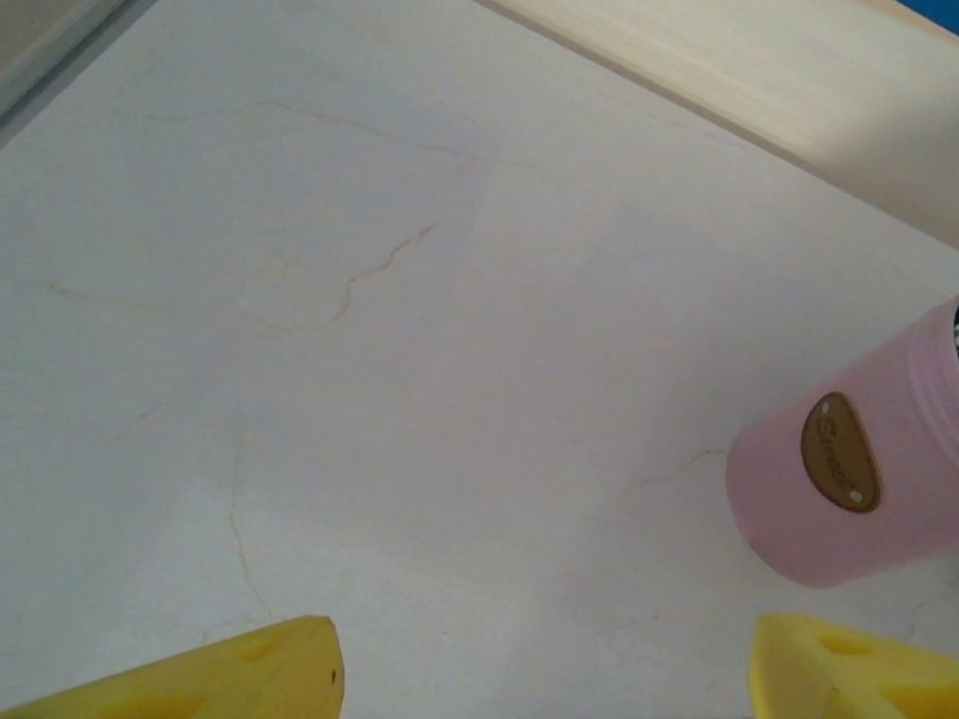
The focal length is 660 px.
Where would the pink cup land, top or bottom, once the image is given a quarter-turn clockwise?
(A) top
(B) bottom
B
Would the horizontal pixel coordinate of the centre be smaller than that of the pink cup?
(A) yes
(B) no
A
